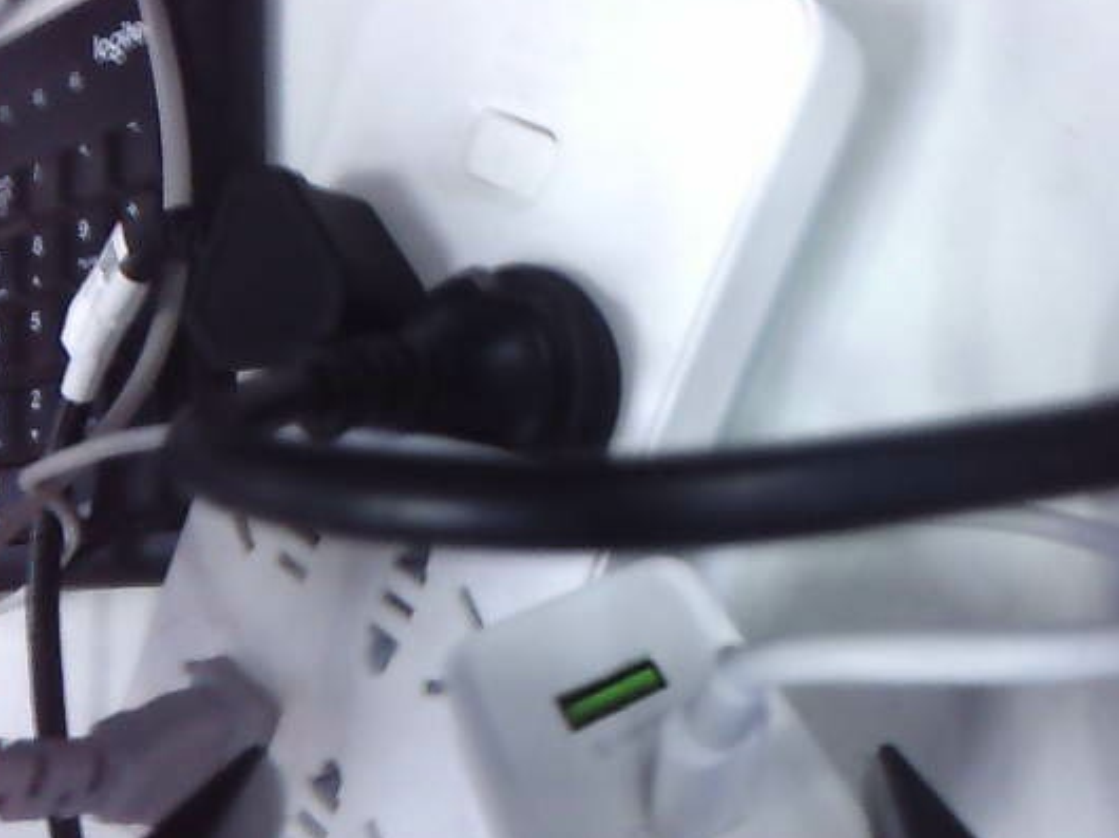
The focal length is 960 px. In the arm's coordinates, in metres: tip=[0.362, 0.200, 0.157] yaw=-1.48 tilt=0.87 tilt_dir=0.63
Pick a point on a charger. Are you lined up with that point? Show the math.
Charger: at (632, 752)
Spot straight below the gripper: (572, 763)
Error right in the image ~ 0.005 m
Error up in the image ~ 0.002 m
Image right, in the arm's axes = (cos(yaw), sin(yaw)) = (cos(-1.48), sin(-1.48)) = (0.091, -0.996)
Image up, in the arm's axes = (-sin(yaw), cos(yaw)) = (0.996, 0.091)
Move = error right * image right + error up * image up = 0.005 * (0.091, -0.996) + 0.002 * (0.996, 0.091) = (0.002, -0.005) m
New position = tip + move = (0.362, 0.200) + (0.002, -0.005) = (0.364, 0.195) m
Distance to move = sqrt(0.002**2 + (-0.005)**2) = 0.005 m
Lined up (within 0.02 m)? 0.005 < 0.02, so yes
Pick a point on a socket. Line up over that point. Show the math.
Socket: at (324, 634)
Spot straight below the gripper: (572, 763)
Error right in the image ~ -0.078 m
Error up in the image ~ 0.006 m
Image right, in the arm's axes = (cos(yaw), sin(yaw)) = (cos(-1.48), sin(-1.48)) = (0.091, -0.996)
Image up, in the arm's axes = (-sin(yaw), cos(yaw)) = (0.996, 0.091)
Move = error right * image right + error up * image up = -0.078 * (0.091, -0.996) + 0.006 * (0.996, 0.091) = (-0.001, 0.078) m
New position = tip + move = (0.362, 0.200) + (-0.001, 0.078) = (0.361, 0.278) m
Distance to move = sqrt((-0.001)**2 + 0.078**2) = 0.078 m
Already lined up (within 0.02 m)? 0.078 >= 0.02, so no
